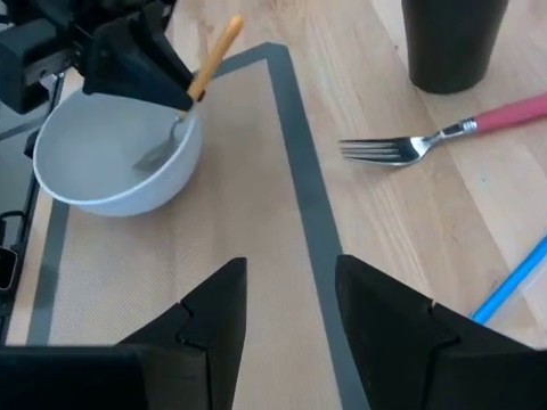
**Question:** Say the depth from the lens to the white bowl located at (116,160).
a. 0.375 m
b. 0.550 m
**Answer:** a

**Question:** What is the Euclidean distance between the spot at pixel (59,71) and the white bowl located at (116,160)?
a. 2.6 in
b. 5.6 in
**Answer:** b

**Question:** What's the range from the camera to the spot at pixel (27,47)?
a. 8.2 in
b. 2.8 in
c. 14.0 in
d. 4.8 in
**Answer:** a

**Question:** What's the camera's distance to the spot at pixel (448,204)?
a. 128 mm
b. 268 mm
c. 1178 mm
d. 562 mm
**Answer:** b

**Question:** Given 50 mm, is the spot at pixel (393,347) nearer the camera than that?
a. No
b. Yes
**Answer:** a

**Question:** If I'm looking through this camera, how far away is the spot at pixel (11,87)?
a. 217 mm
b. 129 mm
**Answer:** a

